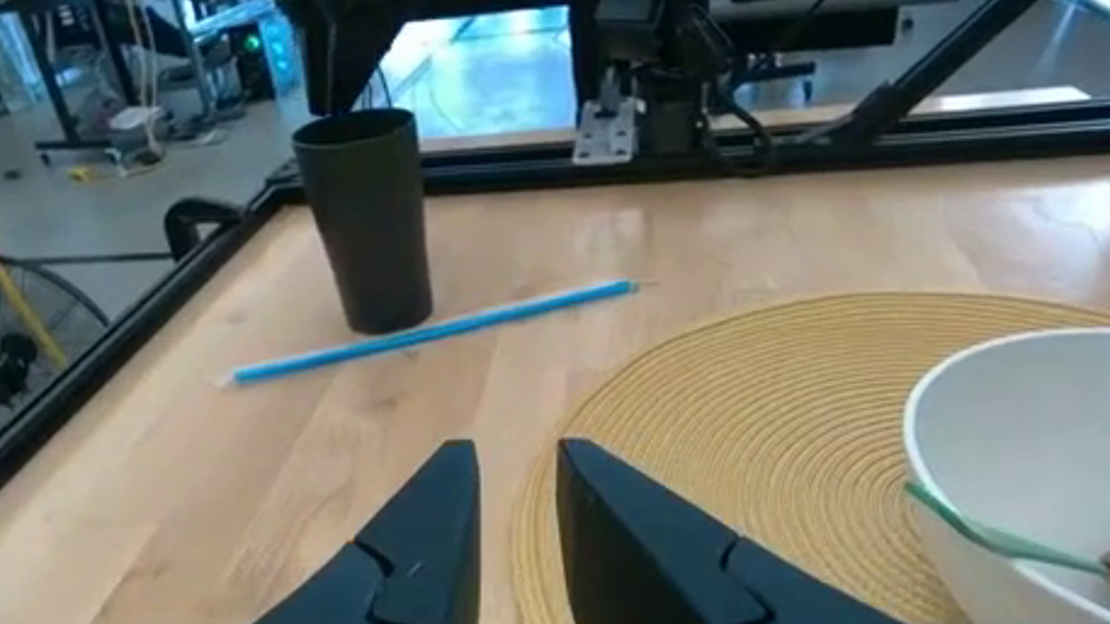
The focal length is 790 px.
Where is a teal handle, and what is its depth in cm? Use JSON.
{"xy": [997, 542], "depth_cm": 20.9}
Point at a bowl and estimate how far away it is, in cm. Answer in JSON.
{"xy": [1055, 426], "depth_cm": 28.9}
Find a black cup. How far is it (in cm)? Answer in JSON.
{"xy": [360, 151], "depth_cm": 45.2}
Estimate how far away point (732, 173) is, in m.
0.651
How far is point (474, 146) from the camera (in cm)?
79.6
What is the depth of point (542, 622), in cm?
30.3
